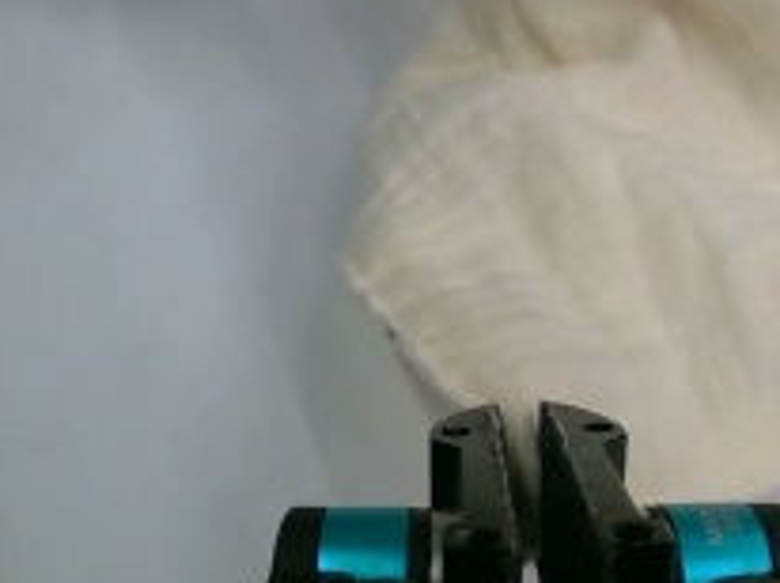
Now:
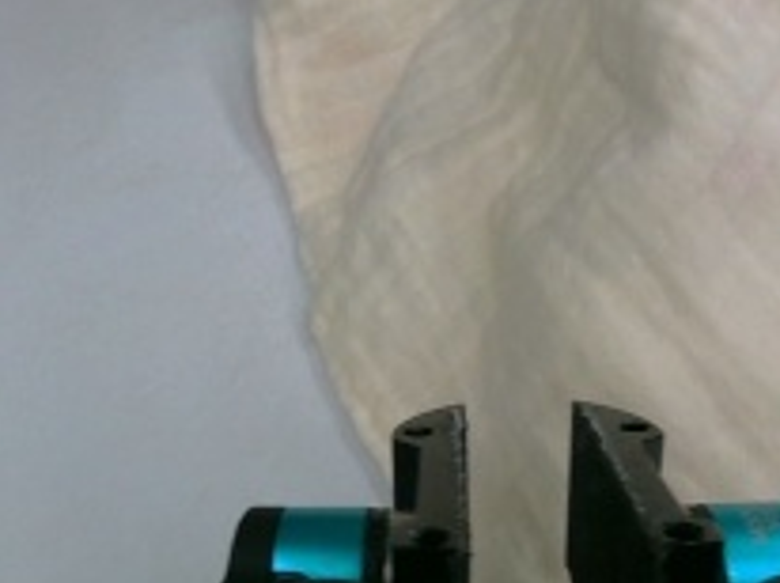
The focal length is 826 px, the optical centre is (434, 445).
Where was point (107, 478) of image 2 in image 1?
[274, 314]
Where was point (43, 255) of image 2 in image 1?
[188, 137]
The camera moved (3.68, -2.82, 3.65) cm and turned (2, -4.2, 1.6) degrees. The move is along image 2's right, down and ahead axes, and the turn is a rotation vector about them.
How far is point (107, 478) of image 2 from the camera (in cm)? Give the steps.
Same point in image 1: (274, 314)
Lens distortion: small
Without the rotation = (274, 314) rotated by (-2, 4.2, -1.6) degrees = (334, 348)
Parallax in x = 334 − 107 = 227 px
Pixels from centre = 334 − 434 = -100 px
Depth = (focal length × move right − pixels from centre × move ahead) ÷ parallax = (826 × 3.68 − (-100) × 3.65) ÷ 227 = (3039.68 − (-365)) ÷ 227 = 3404.68 ÷ 227 = 15.0 cm
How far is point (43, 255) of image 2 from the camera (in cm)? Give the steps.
Same point in image 1: (188, 137)
Lens distortion: small
Without the rotation = (188, 137) rotated by (-2, 4.2, -1.6) degrees = (247, 181)
Parallax in x = 247 − 43 = 204 px
Pixels from centre = 247 − 434 = -187 px
Depth = (focal length × move right − pixels from centre × move ahead) ÷ parallax = (826 × 3.68 − (-187) × 3.65) ÷ 204 = (3039.68 − (-682.55)) ÷ 204 = 3722.23 ÷ 204 = 18.2 cm
